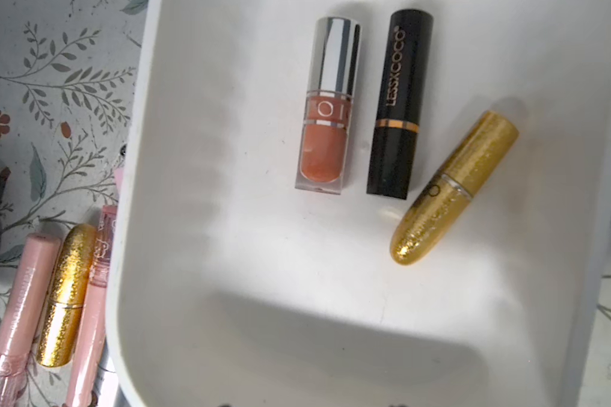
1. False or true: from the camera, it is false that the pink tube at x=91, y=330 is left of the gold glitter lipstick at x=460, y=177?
False.
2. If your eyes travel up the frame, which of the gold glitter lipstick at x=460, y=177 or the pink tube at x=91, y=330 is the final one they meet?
The gold glitter lipstick.
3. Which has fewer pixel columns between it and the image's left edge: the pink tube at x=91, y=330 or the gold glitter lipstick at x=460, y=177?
The pink tube.
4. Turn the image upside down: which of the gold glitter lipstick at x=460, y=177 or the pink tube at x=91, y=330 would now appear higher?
The pink tube.
